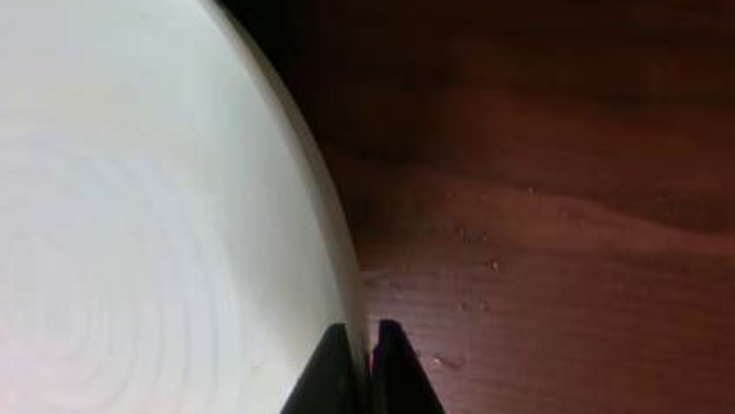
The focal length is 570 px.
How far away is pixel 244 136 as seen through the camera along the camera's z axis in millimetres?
118

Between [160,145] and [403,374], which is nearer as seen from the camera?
[403,374]

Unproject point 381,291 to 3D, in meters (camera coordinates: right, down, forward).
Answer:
(0.004, 0.027, 0.186)

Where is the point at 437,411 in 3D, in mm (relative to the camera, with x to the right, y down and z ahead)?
(8, 24, 68)

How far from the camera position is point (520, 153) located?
173 millimetres

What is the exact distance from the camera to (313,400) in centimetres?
7.0

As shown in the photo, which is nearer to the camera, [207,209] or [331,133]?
[207,209]

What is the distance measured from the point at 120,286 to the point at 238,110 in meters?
0.055

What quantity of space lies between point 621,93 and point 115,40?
0.139 m

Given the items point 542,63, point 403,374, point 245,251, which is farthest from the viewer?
point 542,63

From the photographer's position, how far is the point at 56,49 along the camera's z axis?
0.419 feet

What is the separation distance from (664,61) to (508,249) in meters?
0.072

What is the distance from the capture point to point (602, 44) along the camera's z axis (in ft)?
0.539

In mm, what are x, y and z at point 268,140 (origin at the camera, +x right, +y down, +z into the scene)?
(-21, -14, 116)

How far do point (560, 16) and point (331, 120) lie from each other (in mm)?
76

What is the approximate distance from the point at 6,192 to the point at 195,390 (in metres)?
0.071

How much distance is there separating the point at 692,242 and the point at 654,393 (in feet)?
0.160

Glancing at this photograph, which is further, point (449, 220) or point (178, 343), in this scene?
point (449, 220)

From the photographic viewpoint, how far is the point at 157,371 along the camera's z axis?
13.7 cm

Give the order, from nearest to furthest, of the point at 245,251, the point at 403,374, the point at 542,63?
the point at 403,374
the point at 245,251
the point at 542,63

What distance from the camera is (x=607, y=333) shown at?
179mm

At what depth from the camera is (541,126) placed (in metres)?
0.170

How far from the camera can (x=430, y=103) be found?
17.3cm
